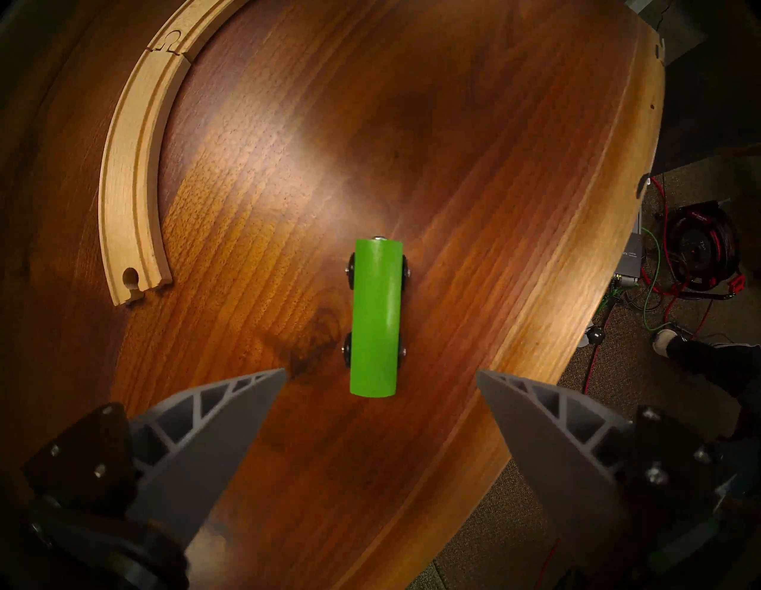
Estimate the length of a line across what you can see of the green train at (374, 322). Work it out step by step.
Actual span ~ 7.1 cm
Endpoints: (371, 397), (379, 236)
Span in pixels = sqrt((379 - 371)**2 + (397 - 236)**2) = 161 px
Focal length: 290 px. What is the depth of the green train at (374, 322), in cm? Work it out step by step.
Distance from the camera = focal length * actual span / span in pixels = 290 * 7.1 / 161 = 12.8 cm
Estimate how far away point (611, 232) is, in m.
0.163
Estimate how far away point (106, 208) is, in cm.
14.6
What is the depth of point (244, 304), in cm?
16.2
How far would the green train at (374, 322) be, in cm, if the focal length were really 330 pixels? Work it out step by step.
Distance from the camera = focal length * actual span / span in pixels = 330 * 7.1 / 161 = 14.6 cm
